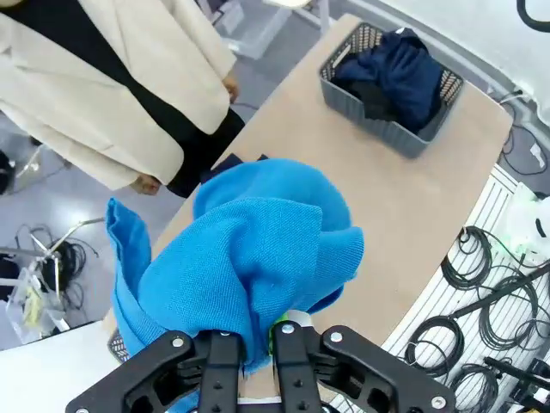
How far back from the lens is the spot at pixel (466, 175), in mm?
679
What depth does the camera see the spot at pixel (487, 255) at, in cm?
75.8
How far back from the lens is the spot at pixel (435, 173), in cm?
69.4
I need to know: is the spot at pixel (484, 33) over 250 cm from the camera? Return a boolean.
false
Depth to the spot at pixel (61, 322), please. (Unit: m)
1.676
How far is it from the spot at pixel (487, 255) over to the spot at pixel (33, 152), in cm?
306.4
